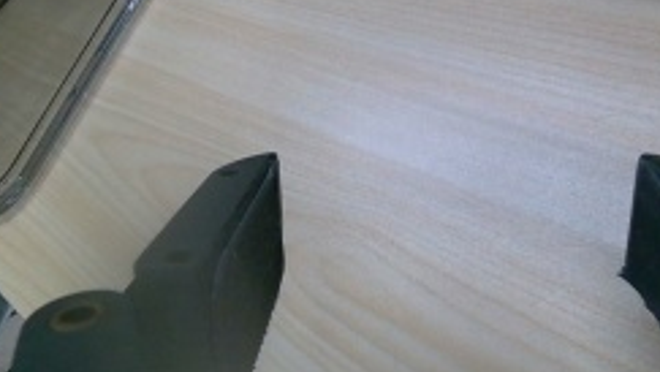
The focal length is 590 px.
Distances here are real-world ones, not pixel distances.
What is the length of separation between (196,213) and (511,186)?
86 mm

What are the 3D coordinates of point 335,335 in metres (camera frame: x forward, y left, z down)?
(0.159, -0.002, 0.039)

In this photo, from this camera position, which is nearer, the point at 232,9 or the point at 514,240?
the point at 514,240

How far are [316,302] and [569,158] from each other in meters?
0.078

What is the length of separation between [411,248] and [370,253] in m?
0.012

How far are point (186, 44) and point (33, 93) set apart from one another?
9.8 cm

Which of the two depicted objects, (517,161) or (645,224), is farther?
(517,161)

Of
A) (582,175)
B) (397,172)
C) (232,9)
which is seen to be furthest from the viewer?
(232,9)

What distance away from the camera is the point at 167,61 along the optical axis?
247mm

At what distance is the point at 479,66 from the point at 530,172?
0.037 m

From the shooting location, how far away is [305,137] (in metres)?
0.189

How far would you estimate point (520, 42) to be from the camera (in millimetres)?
155

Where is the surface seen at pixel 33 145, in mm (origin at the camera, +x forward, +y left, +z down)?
(273, 127, -18)

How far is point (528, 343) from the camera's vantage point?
12.9 cm

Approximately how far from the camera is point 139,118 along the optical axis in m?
0.244

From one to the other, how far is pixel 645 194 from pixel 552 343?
50mm

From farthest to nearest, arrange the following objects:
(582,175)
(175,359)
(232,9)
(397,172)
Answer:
(232,9), (397,172), (582,175), (175,359)

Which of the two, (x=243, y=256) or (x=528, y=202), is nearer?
(x=243, y=256)

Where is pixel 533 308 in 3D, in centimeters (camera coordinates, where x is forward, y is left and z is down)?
(13.0, -4.6, 2.8)

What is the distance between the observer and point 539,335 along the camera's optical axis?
0.128 m

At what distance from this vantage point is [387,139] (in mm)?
170

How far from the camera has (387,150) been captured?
0.169 m

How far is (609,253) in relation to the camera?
124 millimetres
